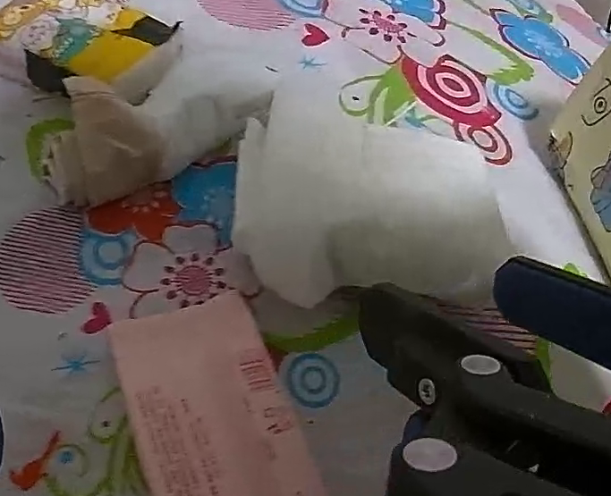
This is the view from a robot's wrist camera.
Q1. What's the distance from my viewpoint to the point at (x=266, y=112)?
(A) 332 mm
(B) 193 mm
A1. B

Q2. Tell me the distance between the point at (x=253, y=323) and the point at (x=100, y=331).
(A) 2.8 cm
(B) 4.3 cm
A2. B

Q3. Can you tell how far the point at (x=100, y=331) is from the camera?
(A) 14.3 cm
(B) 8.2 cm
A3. A

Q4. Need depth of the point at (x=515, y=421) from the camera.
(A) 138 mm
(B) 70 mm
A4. B

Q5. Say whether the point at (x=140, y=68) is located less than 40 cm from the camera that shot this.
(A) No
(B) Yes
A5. B

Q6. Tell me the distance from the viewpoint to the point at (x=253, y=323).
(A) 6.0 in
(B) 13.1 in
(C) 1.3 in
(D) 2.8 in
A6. A

